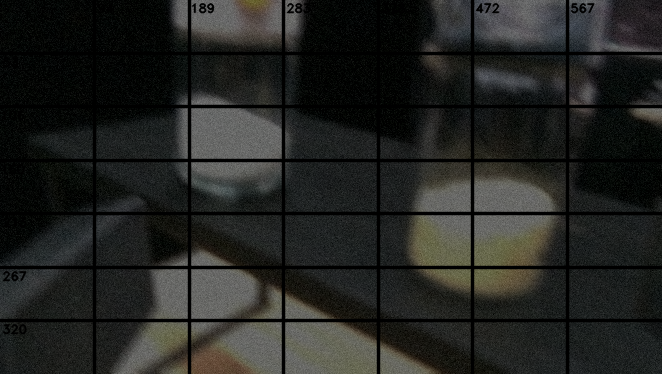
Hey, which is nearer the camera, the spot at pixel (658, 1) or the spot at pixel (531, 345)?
It looks like the spot at pixel (531, 345) is nearer.
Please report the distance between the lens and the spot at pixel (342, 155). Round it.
34 cm or so.
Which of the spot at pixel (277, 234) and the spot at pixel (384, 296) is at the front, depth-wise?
The spot at pixel (384, 296), by the look of it.
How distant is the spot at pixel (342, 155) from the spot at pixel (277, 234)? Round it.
About 13 cm.
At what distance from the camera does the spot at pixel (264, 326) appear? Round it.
It's about 50 cm away.
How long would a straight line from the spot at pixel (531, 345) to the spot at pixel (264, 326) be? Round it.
roughly 37 cm
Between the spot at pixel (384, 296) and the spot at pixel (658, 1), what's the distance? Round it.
About 168 cm.
